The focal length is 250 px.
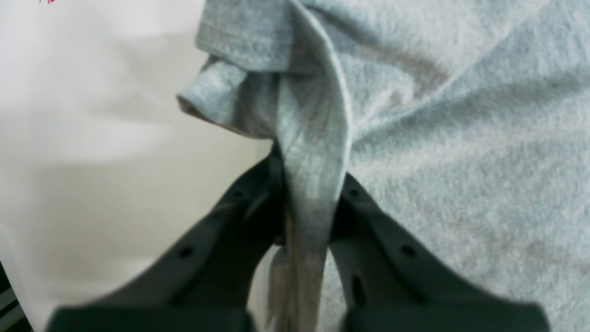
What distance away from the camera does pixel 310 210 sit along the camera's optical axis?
0.294ft

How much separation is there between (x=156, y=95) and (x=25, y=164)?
0.147 meters

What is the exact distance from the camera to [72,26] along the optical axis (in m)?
0.170

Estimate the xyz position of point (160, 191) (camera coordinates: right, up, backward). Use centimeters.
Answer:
(-10.1, -1.7, -18.0)

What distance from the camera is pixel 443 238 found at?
14.7cm

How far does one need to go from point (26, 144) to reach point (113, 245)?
110 millimetres

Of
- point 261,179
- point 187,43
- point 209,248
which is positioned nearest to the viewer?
point 209,248

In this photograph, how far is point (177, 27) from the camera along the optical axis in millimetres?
154

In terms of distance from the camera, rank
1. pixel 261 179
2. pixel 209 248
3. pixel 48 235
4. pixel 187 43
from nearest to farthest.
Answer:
pixel 209 248 < pixel 261 179 < pixel 187 43 < pixel 48 235

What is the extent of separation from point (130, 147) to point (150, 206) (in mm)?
45

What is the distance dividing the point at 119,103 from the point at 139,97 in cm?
1.8

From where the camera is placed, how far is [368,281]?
0.235 feet

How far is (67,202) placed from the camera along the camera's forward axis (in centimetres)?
20.3

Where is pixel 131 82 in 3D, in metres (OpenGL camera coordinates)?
(-0.114, 0.058, -0.168)

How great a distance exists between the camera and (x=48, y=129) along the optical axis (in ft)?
0.630

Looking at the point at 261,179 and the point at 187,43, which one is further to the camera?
the point at 187,43

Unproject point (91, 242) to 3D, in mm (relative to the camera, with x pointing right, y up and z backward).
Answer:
(-174, -61, -206)

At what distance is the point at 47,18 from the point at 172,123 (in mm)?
120

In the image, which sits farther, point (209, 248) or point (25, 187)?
point (25, 187)

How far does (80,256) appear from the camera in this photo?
0.694 feet

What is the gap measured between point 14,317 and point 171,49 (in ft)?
1.067

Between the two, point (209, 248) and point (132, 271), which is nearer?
point (209, 248)

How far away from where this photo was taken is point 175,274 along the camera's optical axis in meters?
0.055
